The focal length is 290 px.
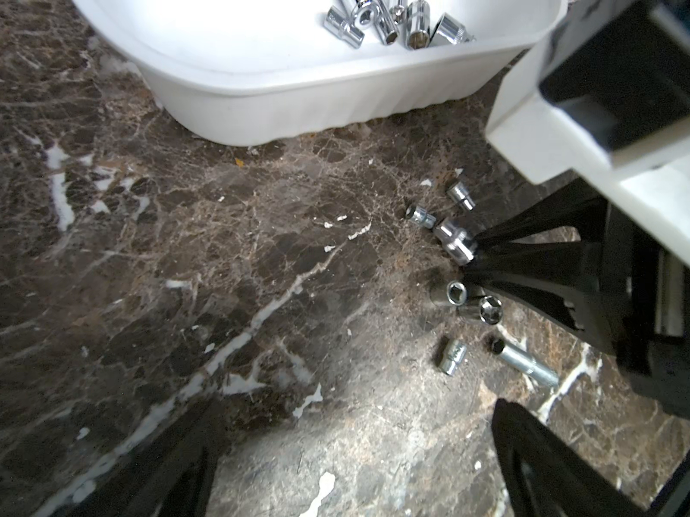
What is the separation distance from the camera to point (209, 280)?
0.486 ft

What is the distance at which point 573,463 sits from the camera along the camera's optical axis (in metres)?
0.067

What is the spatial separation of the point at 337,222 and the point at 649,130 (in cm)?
13.2

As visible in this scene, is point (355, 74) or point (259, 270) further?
point (259, 270)

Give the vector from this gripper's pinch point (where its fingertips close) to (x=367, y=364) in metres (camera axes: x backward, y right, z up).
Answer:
(-0.063, 0.006, -0.006)

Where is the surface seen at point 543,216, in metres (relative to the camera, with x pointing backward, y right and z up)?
(-0.139, 0.100, 0.020)

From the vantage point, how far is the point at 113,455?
0.128 m

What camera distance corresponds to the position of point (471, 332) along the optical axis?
7.03 inches

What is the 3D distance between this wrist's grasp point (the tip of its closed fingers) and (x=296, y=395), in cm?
6.2

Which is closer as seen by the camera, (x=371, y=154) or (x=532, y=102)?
(x=532, y=102)

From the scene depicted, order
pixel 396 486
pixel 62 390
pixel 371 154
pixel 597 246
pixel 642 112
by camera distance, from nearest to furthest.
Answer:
pixel 642 112
pixel 597 246
pixel 62 390
pixel 396 486
pixel 371 154

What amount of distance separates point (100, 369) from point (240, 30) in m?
0.180

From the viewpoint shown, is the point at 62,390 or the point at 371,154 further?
the point at 371,154

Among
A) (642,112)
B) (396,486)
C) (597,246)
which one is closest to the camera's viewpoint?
(642,112)

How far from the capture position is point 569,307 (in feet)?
0.382

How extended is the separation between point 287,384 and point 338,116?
0.443 ft

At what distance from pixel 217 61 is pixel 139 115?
5.0cm

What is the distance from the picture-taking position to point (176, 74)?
3.86 inches

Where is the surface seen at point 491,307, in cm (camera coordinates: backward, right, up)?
(-16.7, 8.7, -2.7)

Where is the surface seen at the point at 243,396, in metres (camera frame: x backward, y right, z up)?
(-0.143, -0.048, -0.061)

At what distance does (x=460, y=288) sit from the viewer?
0.162 metres

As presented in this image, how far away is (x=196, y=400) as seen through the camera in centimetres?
13.8

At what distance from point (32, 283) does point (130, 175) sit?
0.058m

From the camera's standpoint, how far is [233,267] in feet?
0.498

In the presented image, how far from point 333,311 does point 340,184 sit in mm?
70

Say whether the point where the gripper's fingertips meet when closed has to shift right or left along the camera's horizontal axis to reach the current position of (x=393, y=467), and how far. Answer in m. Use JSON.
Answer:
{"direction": "right", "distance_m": 0.019}

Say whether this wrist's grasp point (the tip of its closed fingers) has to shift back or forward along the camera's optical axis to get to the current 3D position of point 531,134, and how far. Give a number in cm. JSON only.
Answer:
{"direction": "back", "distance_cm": 2.6}
